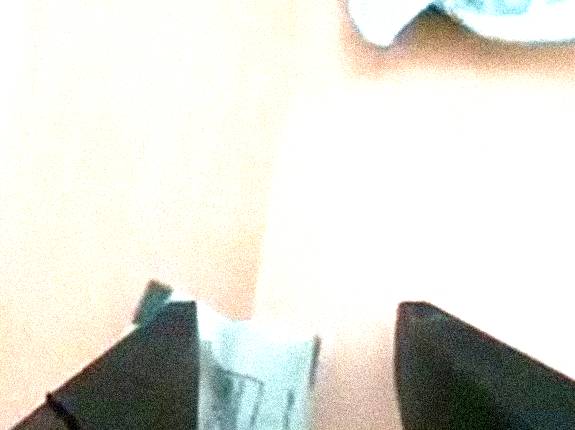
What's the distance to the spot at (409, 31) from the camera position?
The distance from the camera to the spot at (409, 31) is 0.131 metres.
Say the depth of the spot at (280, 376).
As far as I can tell, the spot at (280, 376) is 0.112 metres from the camera.
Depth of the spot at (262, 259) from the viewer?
Seen from the camera, the spot at (262, 259) lies at a depth of 0.120 metres.
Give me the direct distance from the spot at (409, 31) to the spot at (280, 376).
The spot at (280, 376) lies at a distance from the spot at (409, 31) of about 0.059 metres.
